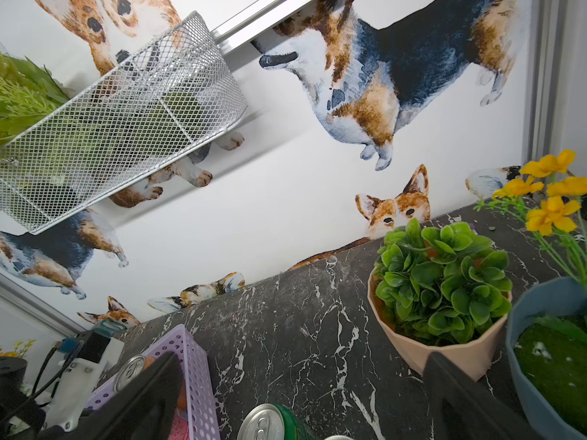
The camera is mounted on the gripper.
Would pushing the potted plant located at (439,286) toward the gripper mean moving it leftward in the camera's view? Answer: yes
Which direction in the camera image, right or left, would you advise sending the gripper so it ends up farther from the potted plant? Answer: left
